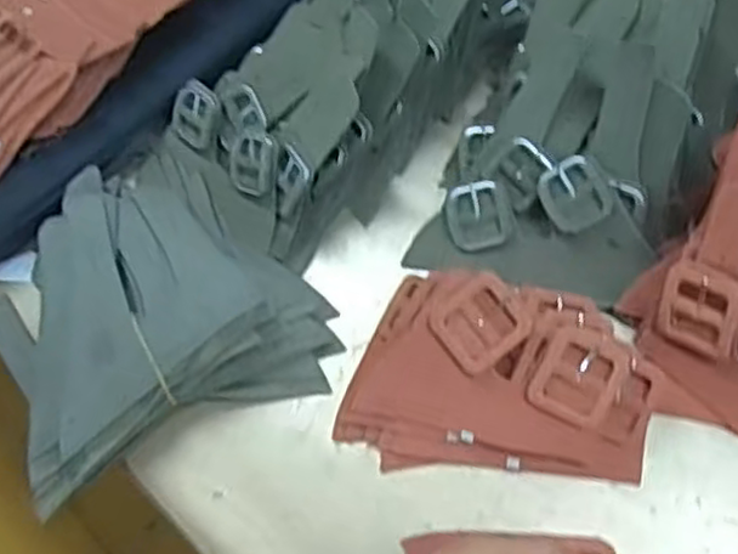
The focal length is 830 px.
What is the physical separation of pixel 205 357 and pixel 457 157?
233mm

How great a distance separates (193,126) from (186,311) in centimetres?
15.5

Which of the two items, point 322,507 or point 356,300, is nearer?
point 322,507

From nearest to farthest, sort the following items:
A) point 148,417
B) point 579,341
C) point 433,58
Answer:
1. point 579,341
2. point 148,417
3. point 433,58

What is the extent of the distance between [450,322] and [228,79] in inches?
10.70

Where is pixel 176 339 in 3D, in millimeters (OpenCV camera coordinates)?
(-126, 40, 561)

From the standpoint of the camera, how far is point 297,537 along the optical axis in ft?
1.72

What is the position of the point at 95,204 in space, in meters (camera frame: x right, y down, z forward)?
(-0.200, -0.054, 0.615)

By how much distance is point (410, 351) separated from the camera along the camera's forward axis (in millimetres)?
523

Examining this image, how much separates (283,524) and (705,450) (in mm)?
263

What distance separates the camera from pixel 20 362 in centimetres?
59.8

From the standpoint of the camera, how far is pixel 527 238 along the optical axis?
0.57 meters

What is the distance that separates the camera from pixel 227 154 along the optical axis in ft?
2.08

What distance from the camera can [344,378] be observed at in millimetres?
575

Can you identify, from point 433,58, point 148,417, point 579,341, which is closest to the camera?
point 579,341

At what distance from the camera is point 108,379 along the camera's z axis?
1.843 ft

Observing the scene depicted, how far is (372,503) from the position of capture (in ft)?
1.74

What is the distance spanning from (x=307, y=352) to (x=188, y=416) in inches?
3.44

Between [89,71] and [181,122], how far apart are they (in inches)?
3.30

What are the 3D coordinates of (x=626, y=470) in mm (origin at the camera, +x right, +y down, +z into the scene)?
(158, 117, 512)

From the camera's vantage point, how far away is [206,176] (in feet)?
2.10

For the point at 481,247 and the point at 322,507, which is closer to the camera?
the point at 322,507

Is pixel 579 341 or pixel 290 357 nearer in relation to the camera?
pixel 579 341
